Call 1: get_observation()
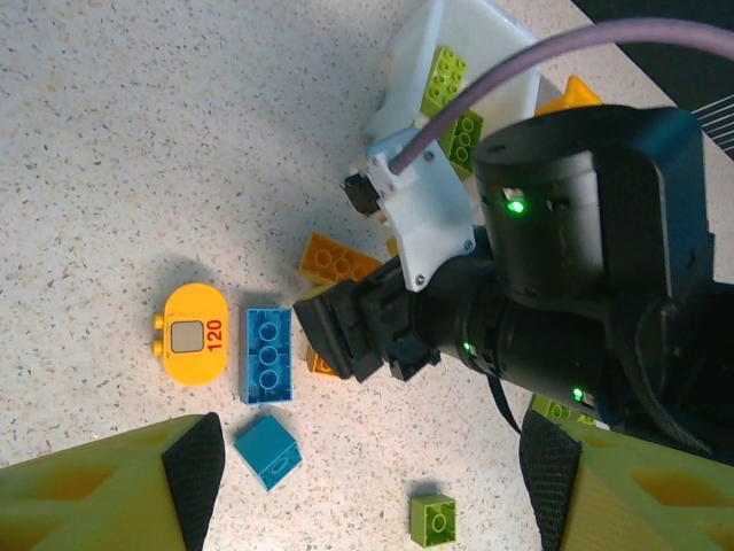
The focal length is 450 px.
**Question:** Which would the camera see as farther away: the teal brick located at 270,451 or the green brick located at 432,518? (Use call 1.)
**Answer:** The green brick

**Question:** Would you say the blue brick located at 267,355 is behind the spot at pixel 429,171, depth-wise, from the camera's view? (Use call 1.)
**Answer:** Yes

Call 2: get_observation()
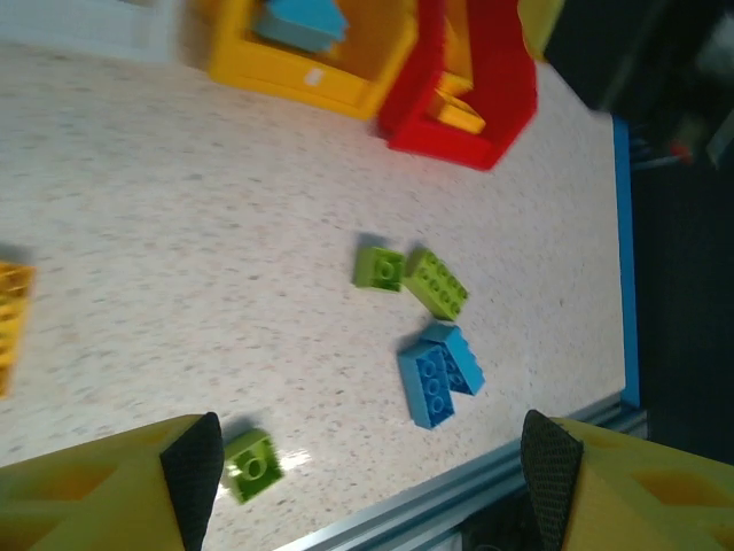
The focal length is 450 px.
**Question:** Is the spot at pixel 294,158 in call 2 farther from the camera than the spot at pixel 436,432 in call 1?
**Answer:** No

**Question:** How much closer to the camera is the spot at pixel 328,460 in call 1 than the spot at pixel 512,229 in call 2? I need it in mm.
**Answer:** 139 millimetres

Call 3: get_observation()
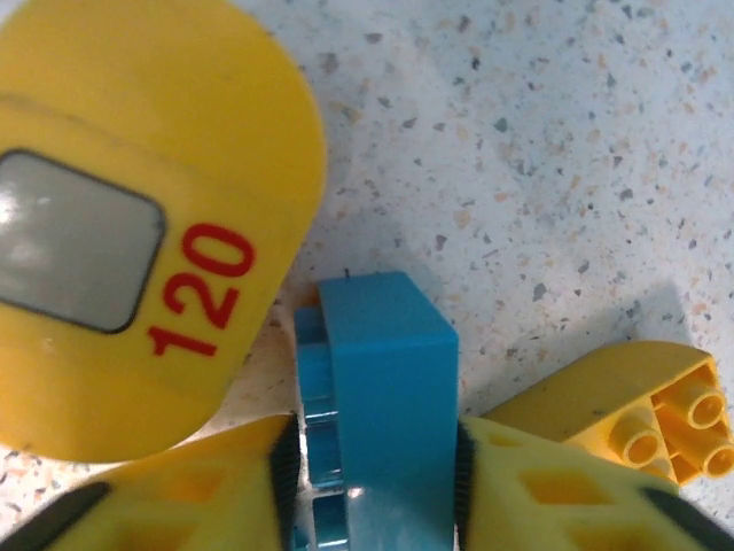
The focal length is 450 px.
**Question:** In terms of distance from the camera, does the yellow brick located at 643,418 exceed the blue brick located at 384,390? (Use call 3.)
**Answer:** Yes

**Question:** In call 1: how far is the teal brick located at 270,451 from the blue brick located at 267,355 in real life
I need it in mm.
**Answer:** 63 millimetres

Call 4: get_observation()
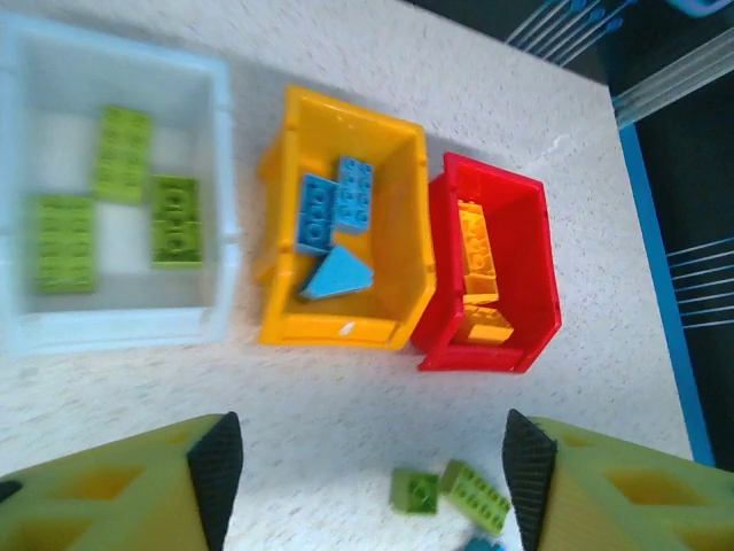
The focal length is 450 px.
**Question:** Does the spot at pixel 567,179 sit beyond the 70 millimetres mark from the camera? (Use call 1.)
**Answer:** Yes

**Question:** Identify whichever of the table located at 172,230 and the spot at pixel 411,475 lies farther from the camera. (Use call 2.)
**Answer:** The spot at pixel 411,475

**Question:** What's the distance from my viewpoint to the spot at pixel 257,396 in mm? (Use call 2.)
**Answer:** 303 millimetres

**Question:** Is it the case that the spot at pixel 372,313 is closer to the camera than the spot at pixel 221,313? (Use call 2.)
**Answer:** No

